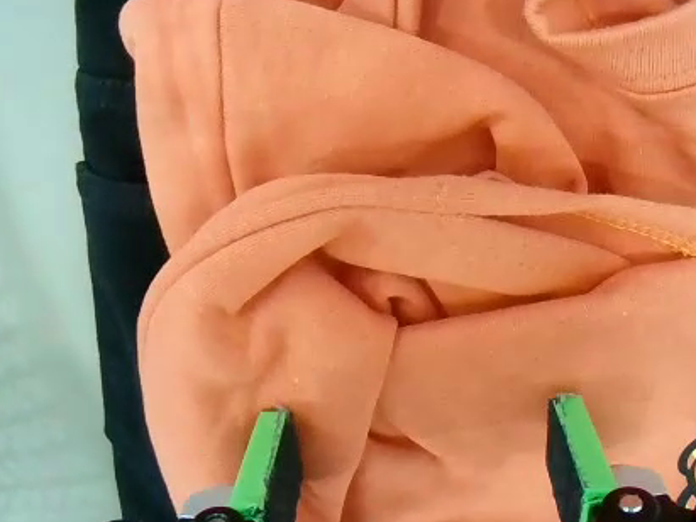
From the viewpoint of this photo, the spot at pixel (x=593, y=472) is 0.106 m away.
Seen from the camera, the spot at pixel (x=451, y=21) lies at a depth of 0.134 m.
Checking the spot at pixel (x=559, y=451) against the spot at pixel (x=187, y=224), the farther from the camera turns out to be the spot at pixel (x=187, y=224).
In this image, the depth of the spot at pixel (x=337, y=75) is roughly 0.136 m.
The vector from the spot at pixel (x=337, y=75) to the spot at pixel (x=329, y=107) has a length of 0.008 m.
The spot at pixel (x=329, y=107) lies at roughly 0.139 m from the camera.
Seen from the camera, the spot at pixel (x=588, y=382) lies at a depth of 0.136 m.
